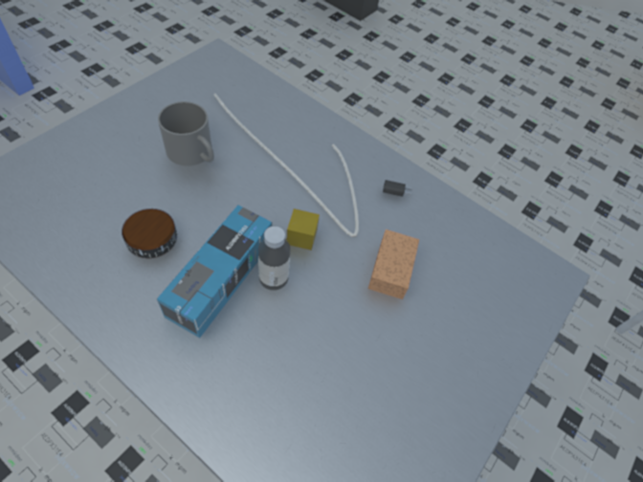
So which is further, the mug at pixel <188, 143> or point <625, 322>? point <625, 322>
how far apart the box at pixel <214, 272> and the mug at pixel <188, 143>
Report lengths in centimetres. Roughly is fine. Leave out the unit. 28
Which is the more distant of point <521, 212> and the box at pixel <214, 272>? point <521, 212>
At what distance from the camera does the block at pixel <302, 229> appear, in centimetres? Roughly is fine. Leave out the unit. 82
Who's closer to the camera, point <98, 99> or the bottle at pixel <274, 259>? bottle at pixel <274, 259>
Estimate the distance between the camera and point <561, 158>. Report lengths in centimetres. Roughly is fine. Leave out the unit. 224
What depth would a depth sensor at the camera report for point <160, 240>, in centimetres? Roughly is fine. Leave out the unit. 80
Range to point <354, 232>, in centimetres? Roughly is fine. Leave out the unit. 88
